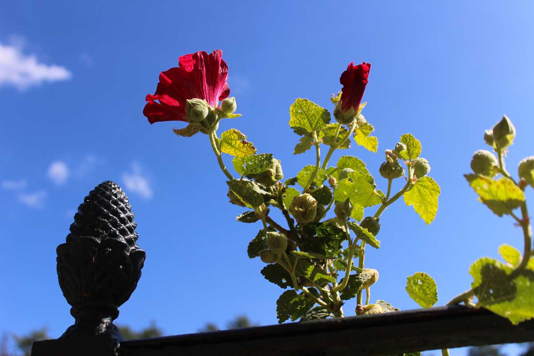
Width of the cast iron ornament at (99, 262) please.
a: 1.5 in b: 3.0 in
b
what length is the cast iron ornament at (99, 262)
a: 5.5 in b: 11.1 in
a
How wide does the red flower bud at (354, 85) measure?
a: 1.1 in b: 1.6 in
a
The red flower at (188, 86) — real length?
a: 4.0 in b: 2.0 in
a
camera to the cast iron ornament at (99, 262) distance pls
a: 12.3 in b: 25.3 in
b
